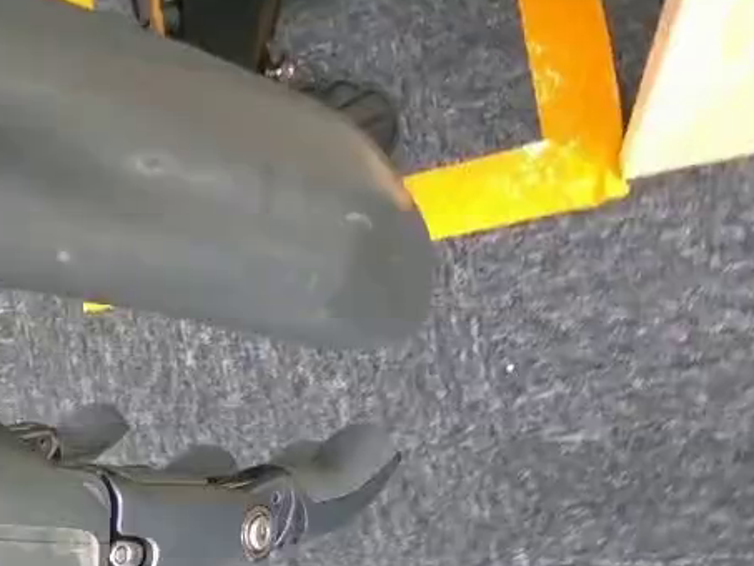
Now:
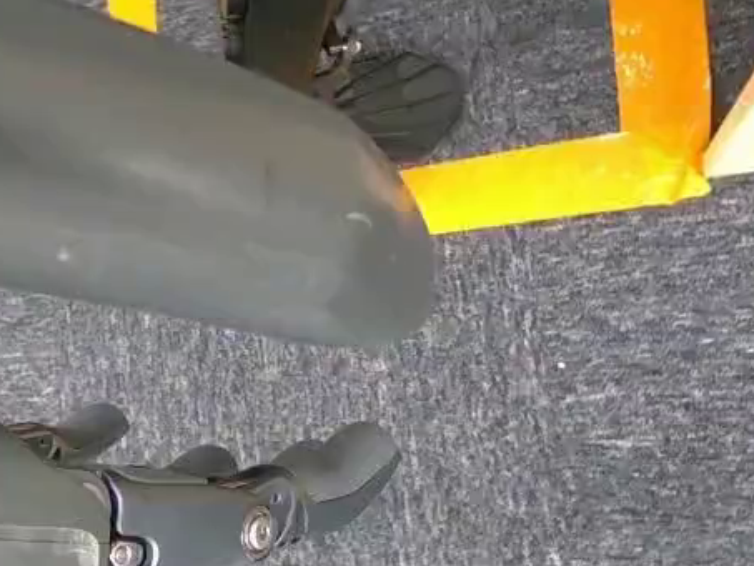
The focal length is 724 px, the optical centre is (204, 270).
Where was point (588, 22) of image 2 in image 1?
[504, 43]
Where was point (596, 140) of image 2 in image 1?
[522, 151]
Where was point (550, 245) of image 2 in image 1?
[488, 253]
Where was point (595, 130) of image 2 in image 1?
[519, 142]
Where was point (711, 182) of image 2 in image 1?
[629, 183]
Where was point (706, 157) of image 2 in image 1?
[621, 159]
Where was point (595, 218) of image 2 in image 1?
[528, 225]
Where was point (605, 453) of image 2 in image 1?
[559, 450]
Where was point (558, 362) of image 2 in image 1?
[507, 365]
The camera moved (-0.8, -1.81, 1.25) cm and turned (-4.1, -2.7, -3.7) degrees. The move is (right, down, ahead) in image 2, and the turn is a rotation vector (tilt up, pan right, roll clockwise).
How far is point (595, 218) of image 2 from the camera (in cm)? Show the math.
Same point in image 1: (528, 225)
Lens distortion: small
Corrected for the turn = (528, 225) rotated by (4.1, 2.7, 3.7) degrees = (576, 194)
Parallax in y = 194 - 218 = -24 px
Pixels from centre = 194 - 270 = -76 px
Depth = (focal length · move down - pixels from centre · move ahead) / parallax = (724 · (-1.81) - (-76) · 1.25) / (-24) = (-1310.44 - (-95)) / (-24) = -1215.44 / (-24) = 50.6 cm
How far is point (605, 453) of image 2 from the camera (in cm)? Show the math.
Same point in image 1: (559, 450)
Lens distortion: small
Corrected for the turn = (559, 450) rotated by (4.1, 2.7, 3.7) degrees = (585, 423)
Parallax in y = 423 - 453 = -30 px
Pixels from centre = 423 - 270 = 153 px
Depth = (focal length · move down - pixels from centre · move ahead) / parallax = (724 · (-1.81) - 153 · 1.25) / (-30) = (-1310.44 - 191.25) / (-30) = -1501.69 / (-30) = 50.1 cm
